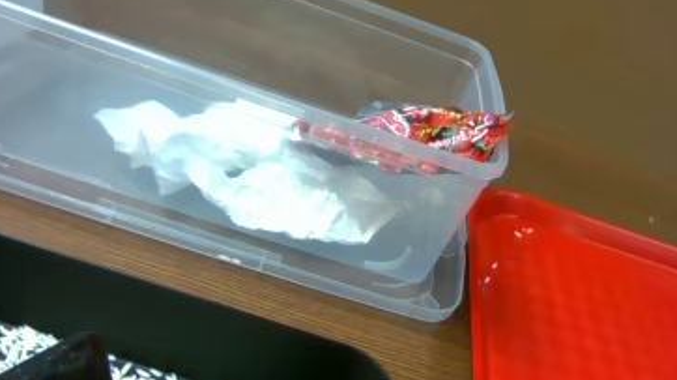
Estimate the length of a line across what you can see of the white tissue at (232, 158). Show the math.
Real span ≈ 15.0 cm
Edges: (117, 109), (383, 222)
Span in pixels = √((383 - 117)² + (222 - 109)²) = 289 px
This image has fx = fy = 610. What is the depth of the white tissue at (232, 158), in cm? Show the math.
Depth = focal length · real span / span in pixels = 610 · 15.0 / 289 = 31.7 cm
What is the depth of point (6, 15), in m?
0.275
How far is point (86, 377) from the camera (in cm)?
8.8
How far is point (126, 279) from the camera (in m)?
0.250
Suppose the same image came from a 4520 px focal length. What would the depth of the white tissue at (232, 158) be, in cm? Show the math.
Depth = focal length · real span / span in pixels = 4520 · 15.0 / 289 = 234.6 cm
